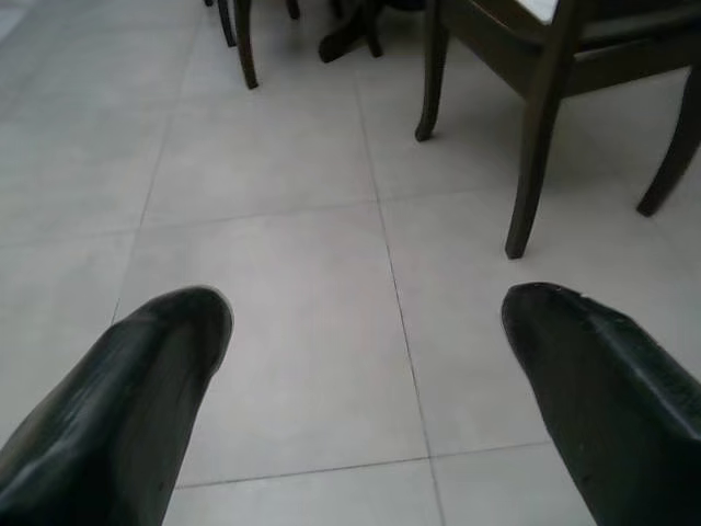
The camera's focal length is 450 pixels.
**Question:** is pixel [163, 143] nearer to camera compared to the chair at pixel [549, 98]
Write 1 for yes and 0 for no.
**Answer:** 0

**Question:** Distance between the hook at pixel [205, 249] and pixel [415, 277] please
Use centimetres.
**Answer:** The camera can't see the hook from here.

